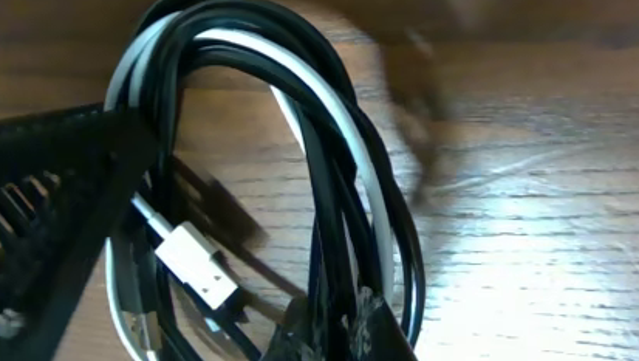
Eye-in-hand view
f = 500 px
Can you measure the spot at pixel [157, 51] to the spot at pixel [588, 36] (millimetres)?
~105 millimetres
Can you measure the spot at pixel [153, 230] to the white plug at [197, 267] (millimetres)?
~18 millimetres
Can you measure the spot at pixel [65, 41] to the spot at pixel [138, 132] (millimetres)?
~53 millimetres
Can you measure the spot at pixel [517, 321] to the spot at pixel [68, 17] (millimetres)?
~166 millimetres
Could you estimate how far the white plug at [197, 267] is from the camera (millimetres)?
~156 millimetres
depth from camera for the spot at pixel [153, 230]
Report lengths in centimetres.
~15.7 centimetres
